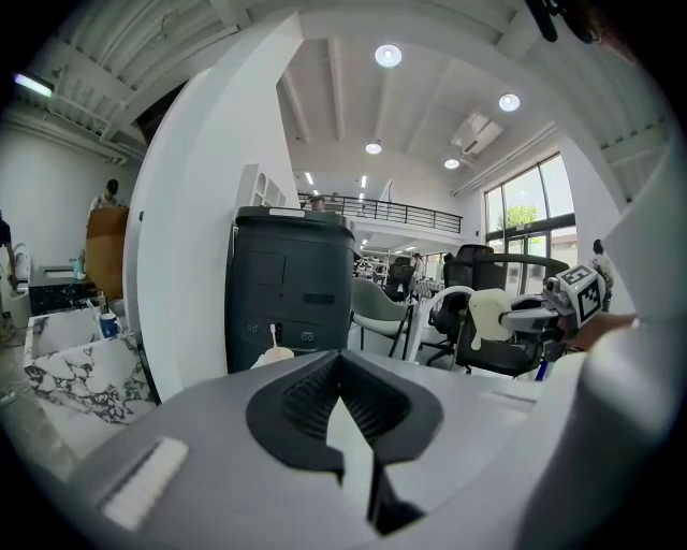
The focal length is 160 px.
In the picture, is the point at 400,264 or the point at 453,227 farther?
the point at 453,227

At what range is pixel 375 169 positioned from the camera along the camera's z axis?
219.25 inches

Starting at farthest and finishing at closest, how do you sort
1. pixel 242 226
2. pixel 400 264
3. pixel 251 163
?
1. pixel 400 264
2. pixel 251 163
3. pixel 242 226

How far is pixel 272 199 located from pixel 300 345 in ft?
6.82

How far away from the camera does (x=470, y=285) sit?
111.7cm

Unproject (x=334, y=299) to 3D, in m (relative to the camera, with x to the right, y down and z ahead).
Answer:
(-0.025, 0.102, 0.630)

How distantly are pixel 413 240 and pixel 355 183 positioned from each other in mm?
3247

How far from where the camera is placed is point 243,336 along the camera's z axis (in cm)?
60.2

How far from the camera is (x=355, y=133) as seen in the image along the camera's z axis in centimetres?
512.6

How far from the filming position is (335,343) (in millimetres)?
651

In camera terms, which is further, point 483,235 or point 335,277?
point 483,235

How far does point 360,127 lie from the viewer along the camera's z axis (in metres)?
4.83

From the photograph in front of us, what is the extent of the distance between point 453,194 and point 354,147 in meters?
4.51

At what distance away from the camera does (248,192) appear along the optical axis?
153.0cm

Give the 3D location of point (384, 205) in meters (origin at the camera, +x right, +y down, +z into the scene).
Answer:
(1.772, -2.722, 6.134)

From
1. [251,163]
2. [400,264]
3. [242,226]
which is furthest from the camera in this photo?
[400,264]

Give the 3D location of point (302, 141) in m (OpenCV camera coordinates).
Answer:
(-1.519, -5.201, 5.263)

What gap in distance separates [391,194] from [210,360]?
22.344 feet

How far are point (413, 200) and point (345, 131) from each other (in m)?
3.82

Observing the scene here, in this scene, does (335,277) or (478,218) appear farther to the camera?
(478,218)

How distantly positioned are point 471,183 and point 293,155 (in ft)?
22.79

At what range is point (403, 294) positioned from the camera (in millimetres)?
3058

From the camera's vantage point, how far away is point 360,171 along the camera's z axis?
18.303 feet
